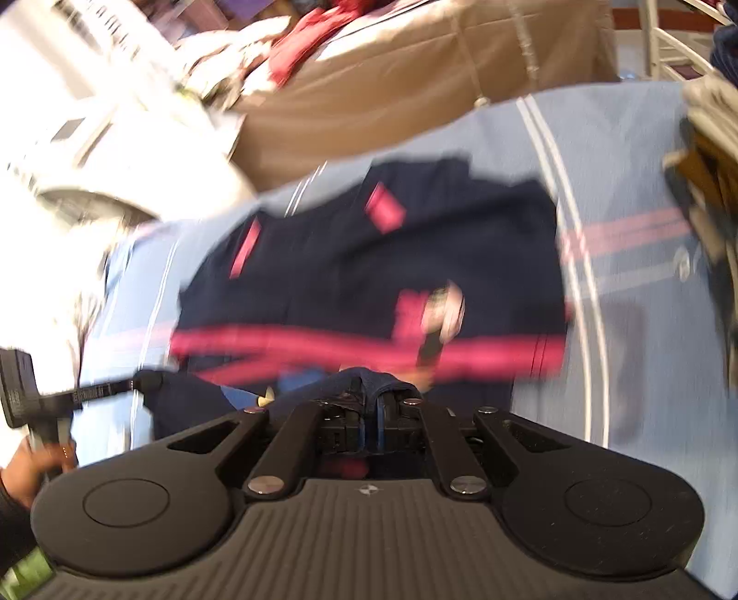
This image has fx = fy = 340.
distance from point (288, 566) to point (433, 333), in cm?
About 21.0 cm.
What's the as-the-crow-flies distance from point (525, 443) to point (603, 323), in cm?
About 16.5 cm, straight-line.
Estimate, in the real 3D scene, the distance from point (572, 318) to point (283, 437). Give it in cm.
That's roughly 20.1 cm.
